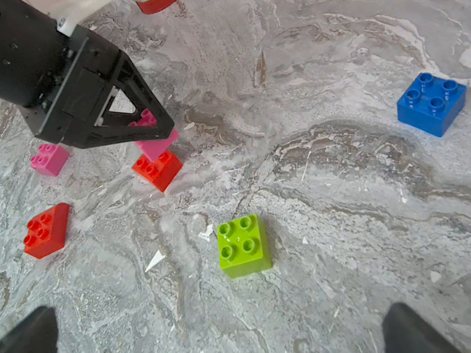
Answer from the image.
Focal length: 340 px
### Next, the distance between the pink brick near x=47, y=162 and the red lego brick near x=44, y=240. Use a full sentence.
The estimated distance from the red lego brick near x=44, y=240 to the pink brick near x=47, y=162 is 11.1 centimeters.

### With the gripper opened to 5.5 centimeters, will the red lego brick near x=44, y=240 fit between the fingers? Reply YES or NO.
YES

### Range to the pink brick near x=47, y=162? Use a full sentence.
The range from the camera to the pink brick near x=47, y=162 is 41.2 centimeters.

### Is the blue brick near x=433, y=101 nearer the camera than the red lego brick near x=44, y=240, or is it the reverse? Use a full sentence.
Checking the blue brick near x=433, y=101 against the red lego brick near x=44, y=240, the one with less depth is the blue brick.

